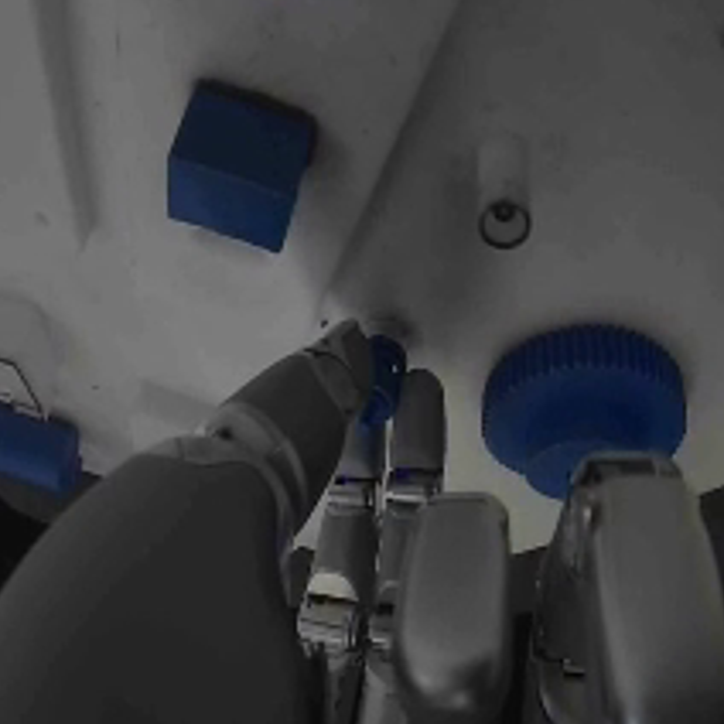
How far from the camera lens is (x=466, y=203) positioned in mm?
93

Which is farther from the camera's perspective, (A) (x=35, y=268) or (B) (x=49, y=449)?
(B) (x=49, y=449)

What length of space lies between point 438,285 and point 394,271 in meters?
0.010

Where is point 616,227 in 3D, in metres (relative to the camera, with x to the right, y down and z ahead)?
(0.049, -0.023, 0.087)

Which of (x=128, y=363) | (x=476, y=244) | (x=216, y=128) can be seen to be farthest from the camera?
(x=128, y=363)

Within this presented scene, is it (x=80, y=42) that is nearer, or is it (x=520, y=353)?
(x=80, y=42)

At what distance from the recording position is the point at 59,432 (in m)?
0.208

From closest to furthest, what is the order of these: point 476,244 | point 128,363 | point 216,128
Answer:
point 216,128
point 476,244
point 128,363

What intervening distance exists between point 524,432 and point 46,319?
15.7cm

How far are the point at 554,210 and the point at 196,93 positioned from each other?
0.216 ft

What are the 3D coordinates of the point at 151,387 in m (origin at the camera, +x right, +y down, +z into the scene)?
(-0.080, 0.005, 0.167)

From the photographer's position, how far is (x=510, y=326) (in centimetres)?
11.4

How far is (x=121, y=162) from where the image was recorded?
3.63 inches

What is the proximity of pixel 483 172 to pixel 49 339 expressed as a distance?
15.4 cm

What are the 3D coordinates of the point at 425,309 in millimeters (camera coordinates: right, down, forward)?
(15, -11, 117)

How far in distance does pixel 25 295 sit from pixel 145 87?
93 millimetres

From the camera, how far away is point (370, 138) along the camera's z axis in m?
0.079

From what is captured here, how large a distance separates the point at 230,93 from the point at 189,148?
14 millimetres

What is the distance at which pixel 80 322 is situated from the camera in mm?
141

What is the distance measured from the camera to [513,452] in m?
0.129

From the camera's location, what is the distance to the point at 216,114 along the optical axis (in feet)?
0.236

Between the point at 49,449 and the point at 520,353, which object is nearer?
the point at 520,353

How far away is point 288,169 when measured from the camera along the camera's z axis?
72 mm
